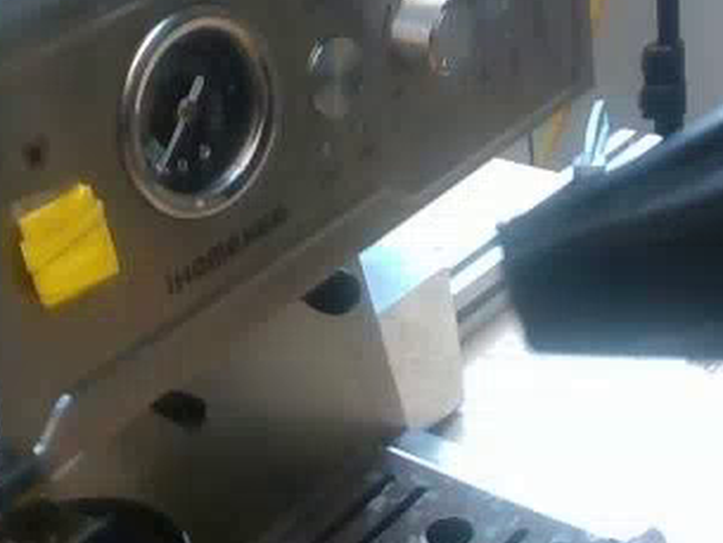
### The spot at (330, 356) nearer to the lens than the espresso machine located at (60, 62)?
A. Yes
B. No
B

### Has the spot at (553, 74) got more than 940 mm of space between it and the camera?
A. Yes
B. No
B

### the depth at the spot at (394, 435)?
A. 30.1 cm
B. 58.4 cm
B

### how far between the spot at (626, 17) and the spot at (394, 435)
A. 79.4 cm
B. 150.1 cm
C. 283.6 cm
A

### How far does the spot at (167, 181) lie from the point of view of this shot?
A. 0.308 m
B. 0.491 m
A

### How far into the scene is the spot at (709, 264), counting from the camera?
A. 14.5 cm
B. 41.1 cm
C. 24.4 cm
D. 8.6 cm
C

